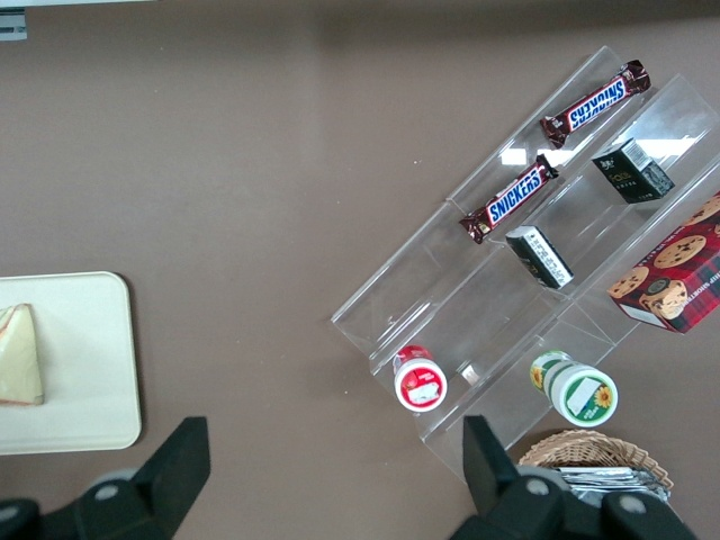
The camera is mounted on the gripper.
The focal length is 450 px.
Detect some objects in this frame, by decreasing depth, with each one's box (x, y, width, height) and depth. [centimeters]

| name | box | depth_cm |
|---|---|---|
| clear plastic organizer | [332, 47, 388, 429] | 62.3 |
| chocolate bar | [459, 154, 99, 90] | 53.8 |
| small black box | [592, 138, 82, 66] | 47.7 |
| chocolate bar | [506, 226, 68, 63] | 46.0 |
| white red bottle | [393, 344, 55, 69] | 41.7 |
| white green bottle | [530, 350, 89, 78] | 38.1 |

